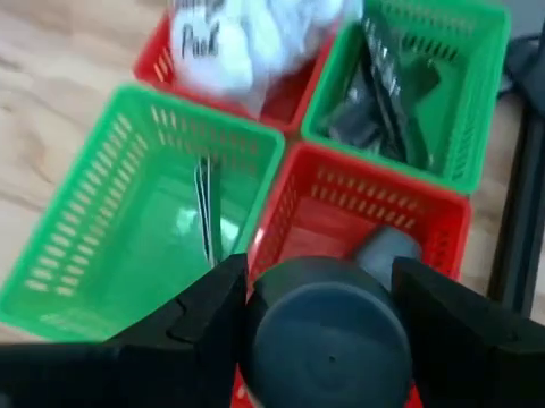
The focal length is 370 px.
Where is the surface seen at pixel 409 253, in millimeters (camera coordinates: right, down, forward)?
(83, 30, 220)

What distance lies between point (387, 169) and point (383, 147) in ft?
0.170

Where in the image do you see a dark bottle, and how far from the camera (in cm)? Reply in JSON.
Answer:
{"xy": [326, 329], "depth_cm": 7.3}

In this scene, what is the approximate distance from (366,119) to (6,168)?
0.270 metres

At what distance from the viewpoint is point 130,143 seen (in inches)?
10.09

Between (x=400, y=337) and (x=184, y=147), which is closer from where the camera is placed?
(x=400, y=337)

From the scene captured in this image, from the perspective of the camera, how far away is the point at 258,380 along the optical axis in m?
0.073

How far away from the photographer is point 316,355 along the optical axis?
0.072m

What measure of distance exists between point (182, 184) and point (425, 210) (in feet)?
0.562

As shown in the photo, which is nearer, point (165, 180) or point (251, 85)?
point (251, 85)

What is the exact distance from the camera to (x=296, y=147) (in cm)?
22.4

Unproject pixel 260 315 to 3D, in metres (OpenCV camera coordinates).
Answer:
(-0.002, 0.023, 0.076)

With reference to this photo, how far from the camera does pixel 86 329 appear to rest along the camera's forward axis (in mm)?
213

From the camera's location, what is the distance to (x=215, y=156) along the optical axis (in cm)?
27.1

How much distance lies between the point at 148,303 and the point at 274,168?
0.126 meters

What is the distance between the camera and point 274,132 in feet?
0.747

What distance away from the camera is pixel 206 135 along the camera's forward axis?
0.827 feet
